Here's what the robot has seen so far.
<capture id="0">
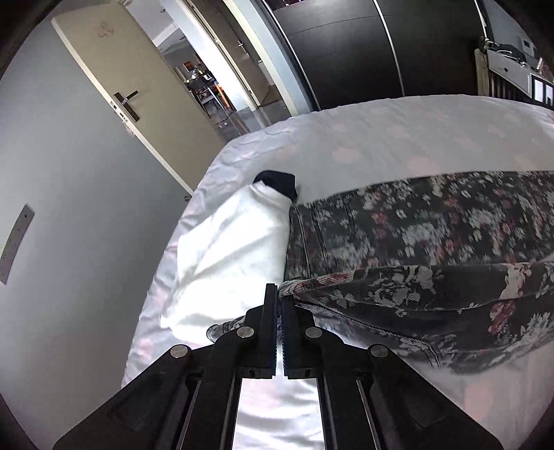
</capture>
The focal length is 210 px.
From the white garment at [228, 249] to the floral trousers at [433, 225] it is 35 cm.
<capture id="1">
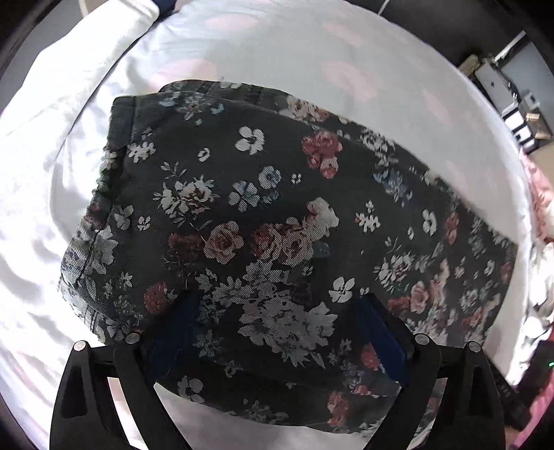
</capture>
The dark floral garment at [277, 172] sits 11 cm from the camera.
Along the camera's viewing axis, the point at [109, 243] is 9 cm out.
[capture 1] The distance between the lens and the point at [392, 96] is 16 cm.
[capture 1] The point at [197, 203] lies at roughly 11 cm from the camera.
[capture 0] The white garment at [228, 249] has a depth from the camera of 37 cm.
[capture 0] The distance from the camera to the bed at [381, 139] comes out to 44 cm.
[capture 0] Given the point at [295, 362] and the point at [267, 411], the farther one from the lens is the point at [267, 411].
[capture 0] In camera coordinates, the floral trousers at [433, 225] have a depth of 27 cm.
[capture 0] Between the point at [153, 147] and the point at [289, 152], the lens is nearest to the point at [289, 152].
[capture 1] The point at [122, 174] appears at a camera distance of 10 cm.
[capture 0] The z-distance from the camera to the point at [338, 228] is 34 cm.
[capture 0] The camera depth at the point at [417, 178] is 33 cm.
